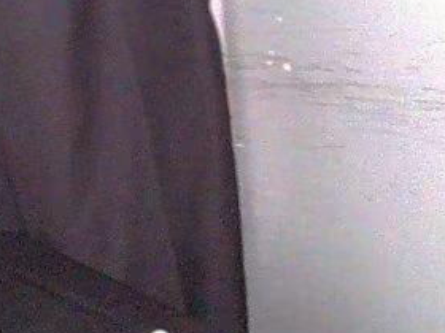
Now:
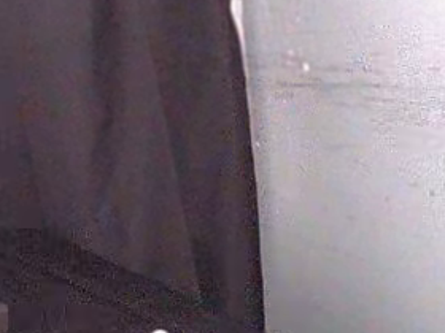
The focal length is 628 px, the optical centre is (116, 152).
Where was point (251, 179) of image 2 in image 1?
[233, 182]
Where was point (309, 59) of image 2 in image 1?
[289, 59]
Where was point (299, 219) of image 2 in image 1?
[282, 222]
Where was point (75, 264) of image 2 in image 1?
[52, 269]
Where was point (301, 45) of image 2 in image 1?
[281, 44]
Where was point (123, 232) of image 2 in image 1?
[103, 236]
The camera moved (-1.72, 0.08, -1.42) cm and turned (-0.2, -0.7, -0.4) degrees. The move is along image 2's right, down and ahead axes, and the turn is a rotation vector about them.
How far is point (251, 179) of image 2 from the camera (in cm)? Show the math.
Same point in image 1: (233, 182)
Lens distortion: small
Corrected for the turn = (233, 182) rotated by (0.2, 0.7, 0.4) degrees = (241, 181)
Shift in x = 241 - 251 = -10 px
Pixels from centre = 241 - 116 = 125 px
Depth = (focal length * move right - pixels from centre * move ahead) / shift = (628 * (-1.72) - 125 * (-1.42)) / (-10) = (-1080.16 - (-177.5)) / (-10) = -902.66 / (-10) = 90.3 cm
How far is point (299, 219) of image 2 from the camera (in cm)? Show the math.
Same point in image 1: (282, 222)
Lens distortion: small
Corrected for the turn = (282, 222) rotated by (0.2, 0.7, 0.4) degrees = (290, 221)
Shift in x = 290 - 299 = -9 px, too small to triangulate
Depth by eye ≈ 87.8 cm
